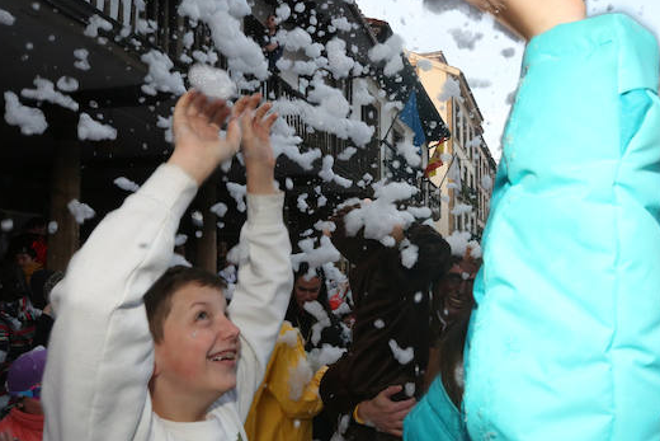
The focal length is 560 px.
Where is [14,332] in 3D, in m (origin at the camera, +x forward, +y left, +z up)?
(4.62, 2.34, -0.86)

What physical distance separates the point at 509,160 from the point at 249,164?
4.54 feet

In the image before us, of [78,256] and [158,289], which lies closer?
[78,256]

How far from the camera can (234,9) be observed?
992 centimetres

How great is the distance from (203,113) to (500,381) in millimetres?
1129

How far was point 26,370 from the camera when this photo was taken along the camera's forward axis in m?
2.89

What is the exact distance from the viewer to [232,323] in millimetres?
1828

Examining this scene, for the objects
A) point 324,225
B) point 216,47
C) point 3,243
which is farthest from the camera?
point 216,47

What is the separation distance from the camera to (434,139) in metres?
15.6

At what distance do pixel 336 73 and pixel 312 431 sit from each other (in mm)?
8281

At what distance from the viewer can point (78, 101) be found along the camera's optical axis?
24.1ft

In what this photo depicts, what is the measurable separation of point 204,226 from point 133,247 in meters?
8.52

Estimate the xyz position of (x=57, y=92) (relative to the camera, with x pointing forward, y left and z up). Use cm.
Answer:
(770, 333, 158)

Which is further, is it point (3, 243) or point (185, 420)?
point (3, 243)

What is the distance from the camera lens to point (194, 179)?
1.37 meters

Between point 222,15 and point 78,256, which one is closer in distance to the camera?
point 78,256

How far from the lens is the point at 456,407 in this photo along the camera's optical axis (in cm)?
104

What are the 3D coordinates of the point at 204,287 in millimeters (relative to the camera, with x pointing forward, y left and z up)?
(1826, 380, -214)

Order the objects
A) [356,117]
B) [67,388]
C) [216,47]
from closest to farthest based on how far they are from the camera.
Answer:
[67,388] → [216,47] → [356,117]

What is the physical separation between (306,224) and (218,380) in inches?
444

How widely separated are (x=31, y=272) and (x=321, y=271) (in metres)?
2.63

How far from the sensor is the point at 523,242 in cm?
54

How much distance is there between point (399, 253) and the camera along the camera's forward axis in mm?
2334
